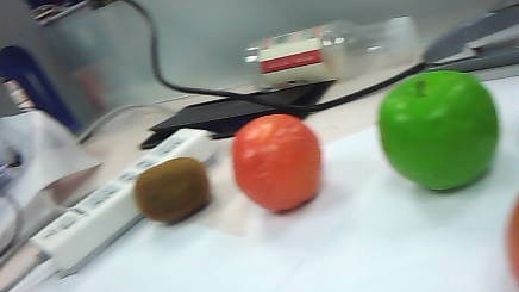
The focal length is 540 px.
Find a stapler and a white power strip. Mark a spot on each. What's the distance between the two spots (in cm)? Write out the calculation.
Stapler: pixel (512, 33), depth ≈ 47.4 cm
White power strip: pixel (91, 224), depth ≈ 50.7 cm
Gap in the image plane ≈ 41.6 cm
Depth gap = 50.7 - 47.4 = 3.3 cm
Straight-line distance = √(gap in the image plane² + depth gap²) = √(41.6² + 3.3²) = 41.7 cm
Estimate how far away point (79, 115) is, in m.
0.931
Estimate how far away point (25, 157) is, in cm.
73.1
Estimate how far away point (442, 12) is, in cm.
58.0
